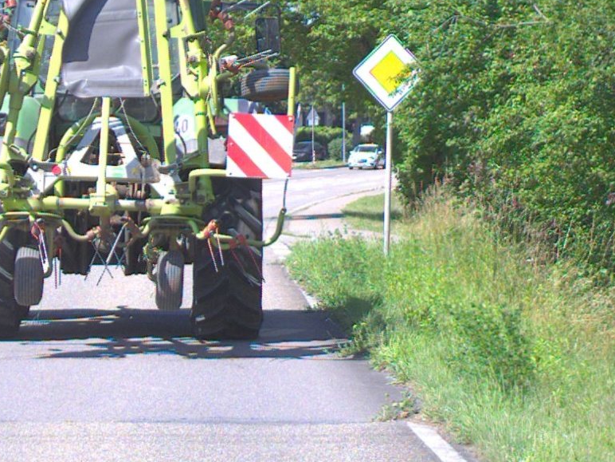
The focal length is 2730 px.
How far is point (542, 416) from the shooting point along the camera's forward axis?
12.7 m

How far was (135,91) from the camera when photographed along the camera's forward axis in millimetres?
17279

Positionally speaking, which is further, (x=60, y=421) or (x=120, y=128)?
(x=120, y=128)

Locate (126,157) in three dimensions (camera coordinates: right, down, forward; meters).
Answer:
(-1.32, -0.53, 19.89)

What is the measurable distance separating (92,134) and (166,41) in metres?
1.84

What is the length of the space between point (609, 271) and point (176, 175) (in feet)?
20.7

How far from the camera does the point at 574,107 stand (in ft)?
71.7

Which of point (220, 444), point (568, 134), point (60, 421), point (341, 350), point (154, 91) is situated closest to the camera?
point (220, 444)

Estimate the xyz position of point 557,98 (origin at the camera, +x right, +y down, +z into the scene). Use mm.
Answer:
(2010, -1058, 22151)

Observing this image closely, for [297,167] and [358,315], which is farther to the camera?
[358,315]

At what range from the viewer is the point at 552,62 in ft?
76.3

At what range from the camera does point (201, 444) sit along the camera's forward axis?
13.2 metres

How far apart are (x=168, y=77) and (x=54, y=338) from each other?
3550mm

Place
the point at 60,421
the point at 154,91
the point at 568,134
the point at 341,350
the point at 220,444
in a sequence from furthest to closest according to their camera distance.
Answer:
the point at 568,134
the point at 341,350
the point at 154,91
the point at 60,421
the point at 220,444

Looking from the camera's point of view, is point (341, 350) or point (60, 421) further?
point (341, 350)

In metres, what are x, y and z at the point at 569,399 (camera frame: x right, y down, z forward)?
(1.35, 0.86, 14.24)

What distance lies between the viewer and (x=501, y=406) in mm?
13239

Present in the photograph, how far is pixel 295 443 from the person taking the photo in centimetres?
1322

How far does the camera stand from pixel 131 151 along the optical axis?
17671 mm

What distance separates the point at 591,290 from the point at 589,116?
72.2 inches

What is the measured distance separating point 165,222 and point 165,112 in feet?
2.63

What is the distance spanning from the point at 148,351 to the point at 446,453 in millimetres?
6123

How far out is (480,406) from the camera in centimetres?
1362
